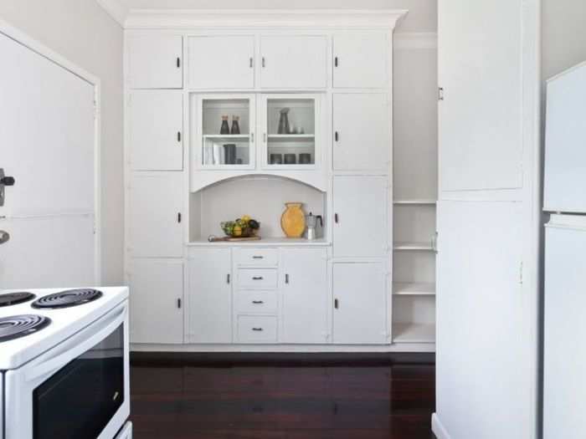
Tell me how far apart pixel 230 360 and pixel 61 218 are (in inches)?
62.7

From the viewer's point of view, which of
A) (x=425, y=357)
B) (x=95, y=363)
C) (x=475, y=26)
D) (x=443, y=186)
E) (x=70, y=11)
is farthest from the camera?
(x=425, y=357)

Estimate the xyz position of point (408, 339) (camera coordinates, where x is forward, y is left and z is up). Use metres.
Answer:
(3.03, -0.96, -1.00)

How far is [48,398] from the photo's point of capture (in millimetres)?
864

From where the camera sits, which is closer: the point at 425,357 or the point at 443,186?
the point at 443,186

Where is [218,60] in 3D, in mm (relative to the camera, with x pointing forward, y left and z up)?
(2969, 613, 1301)

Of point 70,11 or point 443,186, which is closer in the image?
point 443,186

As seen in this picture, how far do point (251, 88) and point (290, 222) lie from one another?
3.93 feet

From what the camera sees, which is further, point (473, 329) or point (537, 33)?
point (473, 329)

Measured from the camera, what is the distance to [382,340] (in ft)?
9.73

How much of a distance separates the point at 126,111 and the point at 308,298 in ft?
6.99

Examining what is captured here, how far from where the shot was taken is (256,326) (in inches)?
117

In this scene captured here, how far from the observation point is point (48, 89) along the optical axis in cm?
207

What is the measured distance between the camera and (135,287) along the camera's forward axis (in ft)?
9.76

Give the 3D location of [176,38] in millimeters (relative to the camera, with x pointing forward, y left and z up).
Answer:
(2957, 952, 1480)

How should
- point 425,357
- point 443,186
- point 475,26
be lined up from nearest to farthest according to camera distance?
point 475,26 → point 443,186 → point 425,357

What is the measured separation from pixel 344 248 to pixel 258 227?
82 cm

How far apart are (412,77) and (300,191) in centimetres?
148

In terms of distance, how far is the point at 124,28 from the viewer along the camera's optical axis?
2939 mm

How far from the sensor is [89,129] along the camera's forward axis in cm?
249

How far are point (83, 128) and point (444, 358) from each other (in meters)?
2.61

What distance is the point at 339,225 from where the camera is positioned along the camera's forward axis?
9.80ft

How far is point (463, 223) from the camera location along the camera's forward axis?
1.66 m
